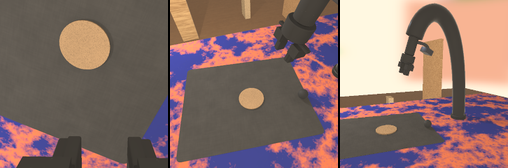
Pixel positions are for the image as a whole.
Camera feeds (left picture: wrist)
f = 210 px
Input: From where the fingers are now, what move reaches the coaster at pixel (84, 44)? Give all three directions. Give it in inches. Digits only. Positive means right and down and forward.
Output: [-1.5, -0.8, 11.1]
